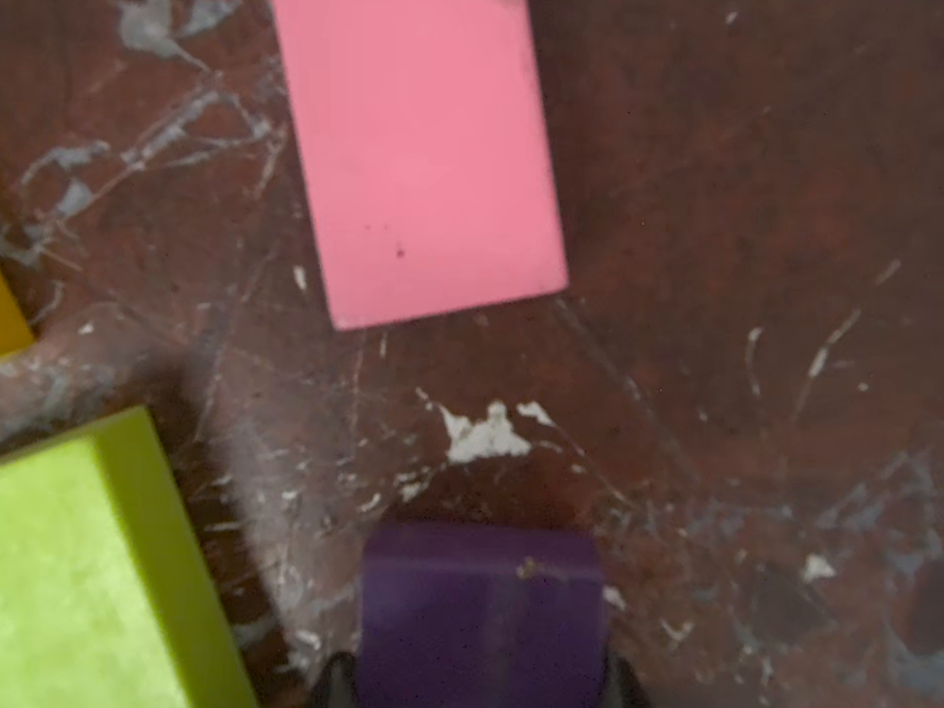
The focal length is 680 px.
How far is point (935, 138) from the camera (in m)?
0.093
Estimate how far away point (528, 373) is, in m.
0.097
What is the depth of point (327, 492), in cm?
9.9
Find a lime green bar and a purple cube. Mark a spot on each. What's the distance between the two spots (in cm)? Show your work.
Lime green bar: at (51, 555), depth ≈ 8.5 cm
Purple cube: at (483, 648), depth ≈ 8.5 cm
Offset across the image ≈ 5.5 cm
Depth offset = 8.5 - 8.5 = 0.0 cm
Distance = √(offset across the image² + depth offset²) = √(5.5² + 0.0²) = 5.5 cm
